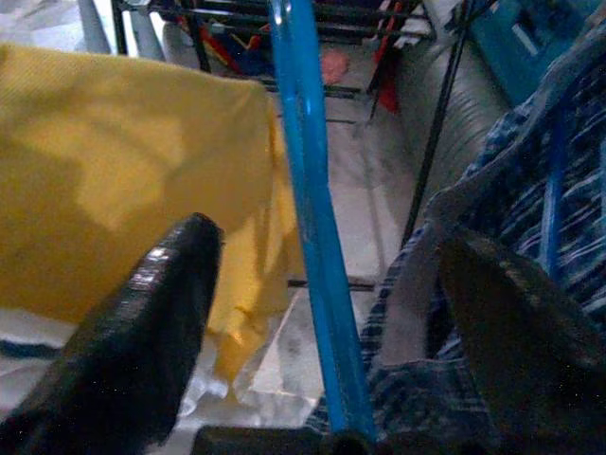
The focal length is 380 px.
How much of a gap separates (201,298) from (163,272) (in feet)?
0.055

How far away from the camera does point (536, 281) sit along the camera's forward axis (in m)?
0.073

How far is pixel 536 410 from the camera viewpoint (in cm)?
6.8

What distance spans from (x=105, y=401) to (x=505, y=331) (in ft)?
0.239

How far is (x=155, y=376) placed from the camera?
2.59 inches

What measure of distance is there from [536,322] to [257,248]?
244 millimetres

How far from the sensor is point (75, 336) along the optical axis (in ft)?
0.197

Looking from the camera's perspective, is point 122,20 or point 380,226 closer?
point 122,20

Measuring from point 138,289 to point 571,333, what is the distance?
73 millimetres

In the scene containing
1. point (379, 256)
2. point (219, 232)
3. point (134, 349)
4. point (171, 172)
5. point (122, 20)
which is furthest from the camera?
point (379, 256)

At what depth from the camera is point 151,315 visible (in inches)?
2.52

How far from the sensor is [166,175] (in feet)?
0.728

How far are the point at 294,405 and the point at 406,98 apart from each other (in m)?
0.674

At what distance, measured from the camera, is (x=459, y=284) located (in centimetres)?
9.5

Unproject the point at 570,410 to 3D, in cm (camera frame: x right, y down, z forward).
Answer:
(4.3, 3.0, 6.1)

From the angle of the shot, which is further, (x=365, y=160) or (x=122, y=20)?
(x=365, y=160)

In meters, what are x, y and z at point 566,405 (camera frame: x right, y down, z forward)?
(0.043, 0.030, 0.062)

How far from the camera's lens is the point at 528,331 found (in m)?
0.069

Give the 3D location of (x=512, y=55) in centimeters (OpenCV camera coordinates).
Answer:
(31.4, -24.9, 56.8)

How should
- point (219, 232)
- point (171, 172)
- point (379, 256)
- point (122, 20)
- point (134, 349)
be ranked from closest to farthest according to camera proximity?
point (134, 349), point (219, 232), point (171, 172), point (122, 20), point (379, 256)

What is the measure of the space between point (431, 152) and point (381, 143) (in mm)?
430

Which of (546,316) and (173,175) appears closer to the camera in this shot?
(546,316)

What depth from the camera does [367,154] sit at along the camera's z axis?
3.294ft
